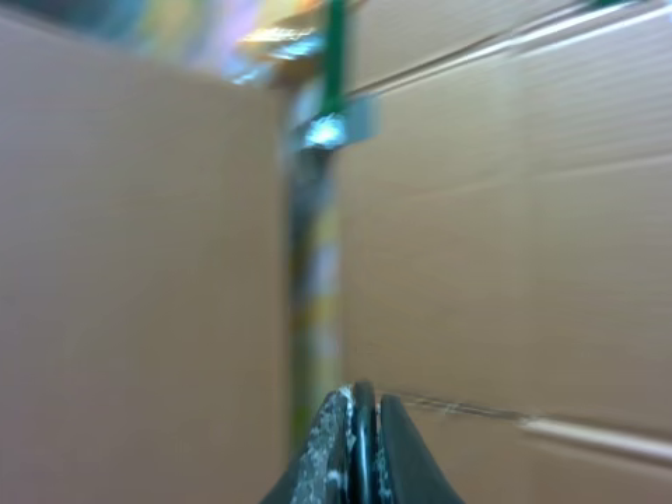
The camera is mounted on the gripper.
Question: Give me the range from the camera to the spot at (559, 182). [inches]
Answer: 13 inches

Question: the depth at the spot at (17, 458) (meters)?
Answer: 0.31 meters

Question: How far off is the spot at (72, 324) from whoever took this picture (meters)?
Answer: 0.34 meters

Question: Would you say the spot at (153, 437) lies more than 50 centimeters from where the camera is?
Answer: no

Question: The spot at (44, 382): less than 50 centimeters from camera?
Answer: yes

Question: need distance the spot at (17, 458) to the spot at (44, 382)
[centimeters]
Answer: 5 centimeters

